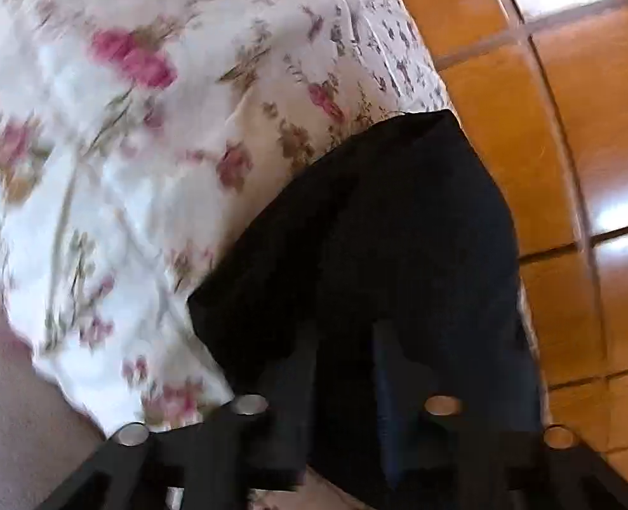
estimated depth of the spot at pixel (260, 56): 5.7 inches
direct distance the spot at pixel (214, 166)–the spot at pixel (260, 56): 2.3 inches
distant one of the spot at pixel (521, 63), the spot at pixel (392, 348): the spot at pixel (521, 63)
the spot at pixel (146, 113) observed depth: 4.1 inches
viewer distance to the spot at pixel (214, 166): 4.7 inches
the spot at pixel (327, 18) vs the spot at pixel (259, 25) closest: the spot at pixel (259, 25)
